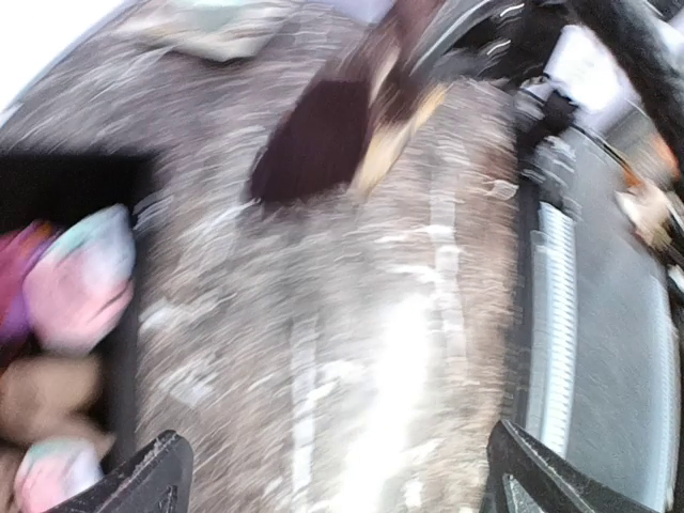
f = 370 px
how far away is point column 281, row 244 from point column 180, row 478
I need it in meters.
0.297 meters.

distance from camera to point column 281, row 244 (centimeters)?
37.0 centimeters.

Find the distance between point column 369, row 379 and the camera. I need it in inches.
13.4 inches.

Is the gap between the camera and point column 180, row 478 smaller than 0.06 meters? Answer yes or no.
No.

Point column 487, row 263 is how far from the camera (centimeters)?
44.2 centimeters.

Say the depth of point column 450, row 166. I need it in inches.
19.5 inches.

